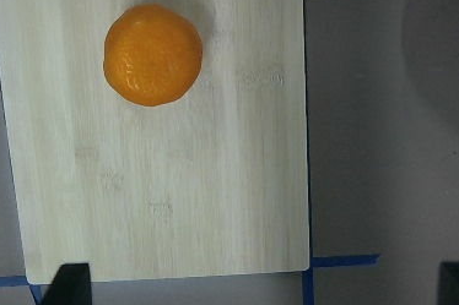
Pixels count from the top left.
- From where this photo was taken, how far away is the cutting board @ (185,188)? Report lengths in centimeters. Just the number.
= 47.5
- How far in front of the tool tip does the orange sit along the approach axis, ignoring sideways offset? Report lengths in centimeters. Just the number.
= 23.0
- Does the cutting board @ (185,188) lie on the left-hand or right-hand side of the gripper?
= left
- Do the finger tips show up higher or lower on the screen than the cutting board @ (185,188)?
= lower
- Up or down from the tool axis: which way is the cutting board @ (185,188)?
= down
